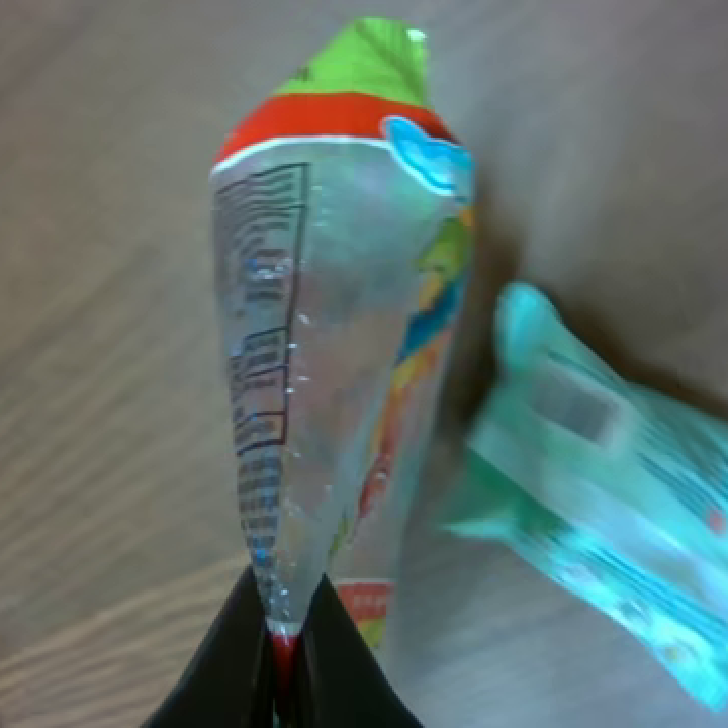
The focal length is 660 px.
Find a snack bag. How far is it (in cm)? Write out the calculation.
Location: (686, 522)
Edges: (588, 602), (699, 414)
Size in pixels = sqrt((699 - 588)**2 + (602 - 414)**2) = 218 px
Actual size ~ 6.7 cm
Distance from the camera = focal length * actual size / size in pixels = 660 * 6.7 / 218 = 20.3 cm
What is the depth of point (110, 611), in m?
0.293
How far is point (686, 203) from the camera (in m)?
0.199
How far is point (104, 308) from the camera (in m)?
0.266
